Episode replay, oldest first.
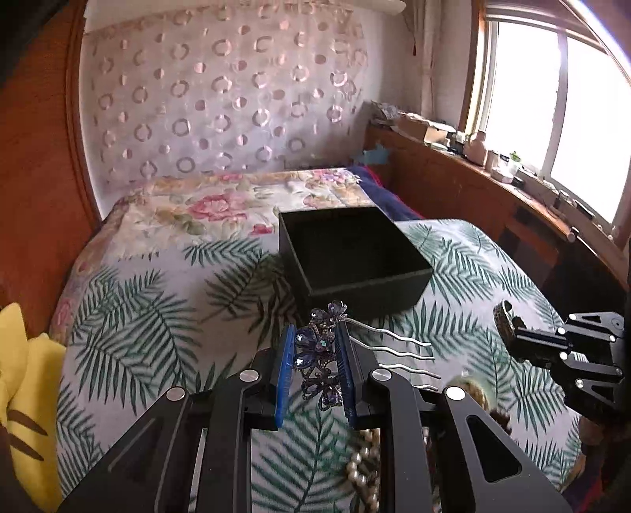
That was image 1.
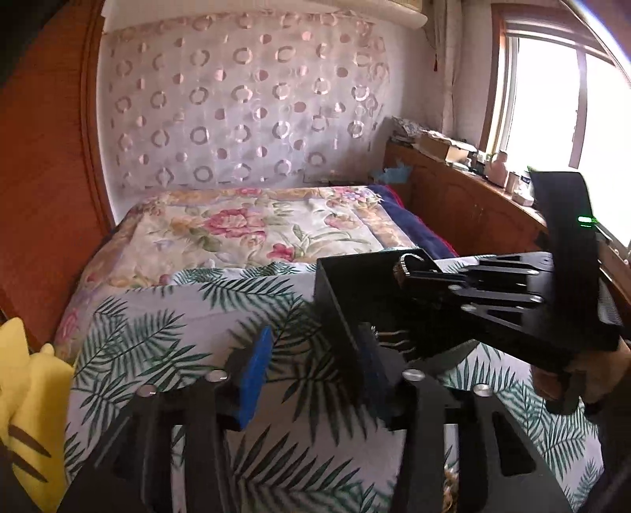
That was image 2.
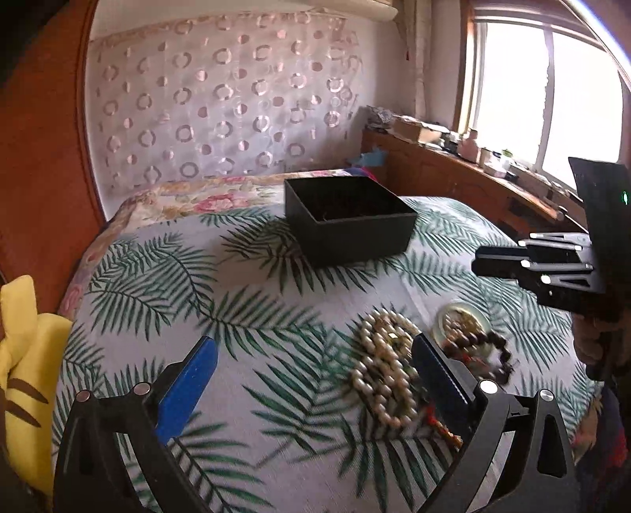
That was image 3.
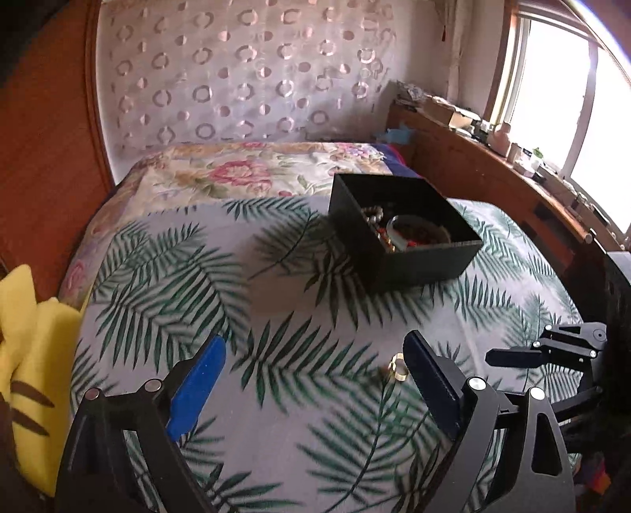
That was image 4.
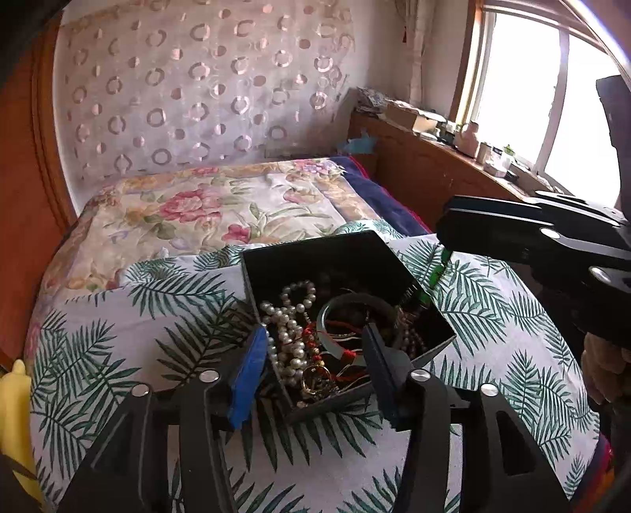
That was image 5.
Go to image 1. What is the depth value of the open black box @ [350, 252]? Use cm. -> Depth: 28.8 centimetres.
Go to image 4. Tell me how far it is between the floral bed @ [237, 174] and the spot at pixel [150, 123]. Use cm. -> They're about 126.0 centimetres apart.
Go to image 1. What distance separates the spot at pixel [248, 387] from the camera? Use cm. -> Its depth is about 7.4 centimetres.
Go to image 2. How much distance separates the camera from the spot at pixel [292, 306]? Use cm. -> That's 25.6 centimetres.
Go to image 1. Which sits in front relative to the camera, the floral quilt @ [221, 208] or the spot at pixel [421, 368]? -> The spot at pixel [421, 368], I think.
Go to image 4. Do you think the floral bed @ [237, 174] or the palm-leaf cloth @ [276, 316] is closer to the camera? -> The palm-leaf cloth, it seems.
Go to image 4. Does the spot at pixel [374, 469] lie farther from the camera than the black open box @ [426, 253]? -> No
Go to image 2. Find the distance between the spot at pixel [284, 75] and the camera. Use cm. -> Estimated at 136.3 centimetres.
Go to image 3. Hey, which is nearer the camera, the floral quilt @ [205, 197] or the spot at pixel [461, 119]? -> That's the floral quilt @ [205, 197].
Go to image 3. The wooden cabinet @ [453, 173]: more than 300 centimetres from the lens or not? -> No
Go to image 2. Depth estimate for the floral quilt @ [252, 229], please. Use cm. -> That's 91.6 centimetres.
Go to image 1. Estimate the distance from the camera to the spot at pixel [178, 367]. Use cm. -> 17.4 centimetres from the camera.
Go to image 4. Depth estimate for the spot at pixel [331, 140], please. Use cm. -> 189.5 centimetres.
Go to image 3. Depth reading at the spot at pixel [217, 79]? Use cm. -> The spot at pixel [217, 79] sits about 131.4 centimetres away.
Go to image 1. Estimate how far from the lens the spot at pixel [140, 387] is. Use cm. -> 15.1 centimetres.
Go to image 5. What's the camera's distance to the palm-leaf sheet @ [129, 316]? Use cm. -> I'd estimate 18.3 centimetres.
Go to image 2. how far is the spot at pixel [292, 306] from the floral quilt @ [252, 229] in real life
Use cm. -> Best guess: 72.2 centimetres.
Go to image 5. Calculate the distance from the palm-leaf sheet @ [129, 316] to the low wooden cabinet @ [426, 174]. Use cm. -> I get 159.3 centimetres.
